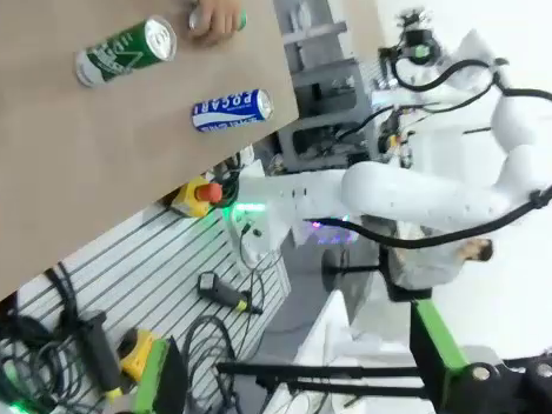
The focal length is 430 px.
range to the blue can at column 231, row 109 = 26 inches
estimated depth of the point at column 38, row 306 = 22 inches
the point at column 158, row 404 camera distance = 5 inches
the point at column 310, row 125 distance from lens = 111 inches
depth reading for the point at column 48, row 331 = 22 inches
range offset the point at column 474, row 55 behind the point at column 25, row 47 = 21 inches
